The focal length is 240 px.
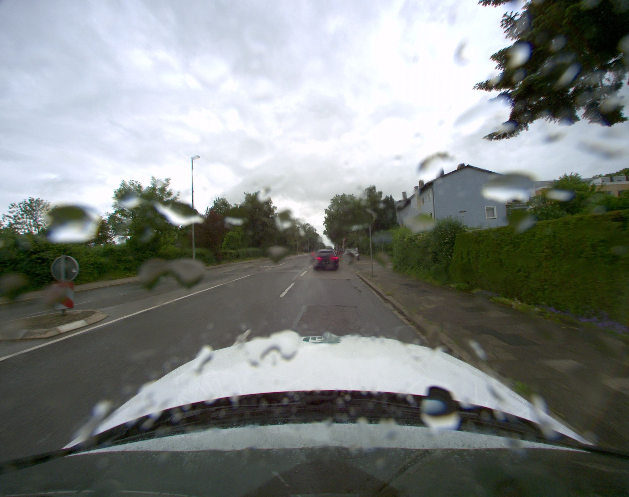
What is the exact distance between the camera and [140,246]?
17516 millimetres

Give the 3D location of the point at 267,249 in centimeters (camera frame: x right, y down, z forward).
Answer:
(-1148, 42, 5208)

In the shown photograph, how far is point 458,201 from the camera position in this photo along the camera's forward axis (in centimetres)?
2861

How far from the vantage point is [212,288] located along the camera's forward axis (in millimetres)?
8955

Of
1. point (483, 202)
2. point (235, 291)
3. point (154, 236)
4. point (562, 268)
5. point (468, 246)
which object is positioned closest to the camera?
point (562, 268)

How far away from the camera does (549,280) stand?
4.43 meters

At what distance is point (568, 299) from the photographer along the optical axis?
4.12 metres

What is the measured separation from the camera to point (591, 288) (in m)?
3.73

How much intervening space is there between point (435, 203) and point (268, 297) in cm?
2784

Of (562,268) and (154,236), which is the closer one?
(562,268)

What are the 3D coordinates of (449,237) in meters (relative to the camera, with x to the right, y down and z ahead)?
(4.41, -0.31, 7.93)

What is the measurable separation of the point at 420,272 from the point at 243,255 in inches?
1311

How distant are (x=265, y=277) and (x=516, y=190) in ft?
225

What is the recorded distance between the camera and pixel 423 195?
109ft

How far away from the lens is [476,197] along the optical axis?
1124 inches

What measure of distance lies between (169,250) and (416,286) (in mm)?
20935

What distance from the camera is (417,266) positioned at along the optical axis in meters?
10.2

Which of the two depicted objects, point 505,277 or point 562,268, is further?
point 505,277

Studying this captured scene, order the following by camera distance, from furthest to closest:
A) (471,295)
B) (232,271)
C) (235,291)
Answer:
(232,271)
(235,291)
(471,295)

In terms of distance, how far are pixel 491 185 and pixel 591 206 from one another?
744 inches

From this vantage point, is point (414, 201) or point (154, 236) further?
point (414, 201)

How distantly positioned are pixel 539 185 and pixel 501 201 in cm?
4353

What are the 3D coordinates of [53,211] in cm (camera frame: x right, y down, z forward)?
(-4511, -587, 3998)
